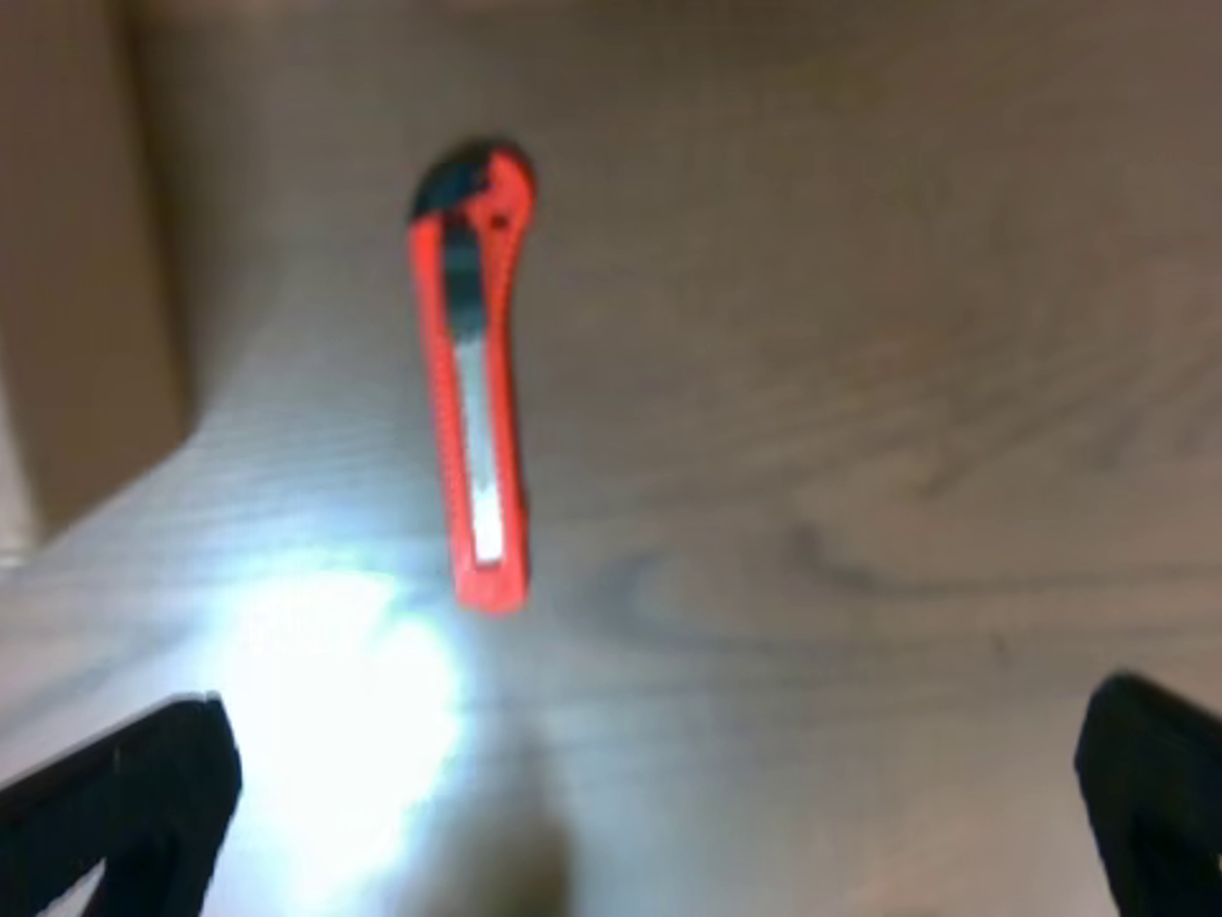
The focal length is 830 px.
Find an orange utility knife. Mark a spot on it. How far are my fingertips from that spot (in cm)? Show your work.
Where the fingertips would meet: at (629, 758), depth ≈ 9.5 cm
Orange utility knife: at (472, 205), depth ≈ 25.2 cm
Ahead = object depth - fingertip depth = 25.2 - 9.5 = 15.7 cm
Right of the fingertips ≈ -4.8 cm
Down from the fingertips ≈ -11.1 cm
Total distance = √(ahead² + right² + down²) = √(15.7² + (-4.8)² + (-11.1)²) = 19.8 cm
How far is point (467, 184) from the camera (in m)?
0.251
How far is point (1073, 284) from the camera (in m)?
0.301
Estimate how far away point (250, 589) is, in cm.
27.8
